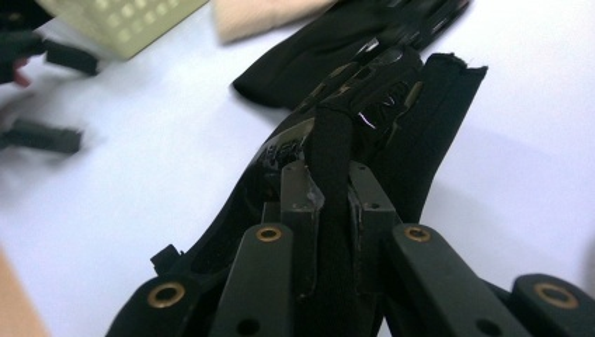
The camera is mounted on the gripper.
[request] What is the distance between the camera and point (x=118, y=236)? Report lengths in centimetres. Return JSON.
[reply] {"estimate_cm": 19.8}
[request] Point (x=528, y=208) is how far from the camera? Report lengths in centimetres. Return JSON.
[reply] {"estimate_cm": 16.3}
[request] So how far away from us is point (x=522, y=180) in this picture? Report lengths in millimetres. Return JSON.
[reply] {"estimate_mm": 171}
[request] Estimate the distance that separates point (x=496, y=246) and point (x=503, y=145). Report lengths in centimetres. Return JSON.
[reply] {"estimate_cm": 6.5}
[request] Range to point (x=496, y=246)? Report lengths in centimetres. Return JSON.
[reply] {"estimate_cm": 15.6}
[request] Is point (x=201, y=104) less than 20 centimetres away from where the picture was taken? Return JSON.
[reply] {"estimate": false}
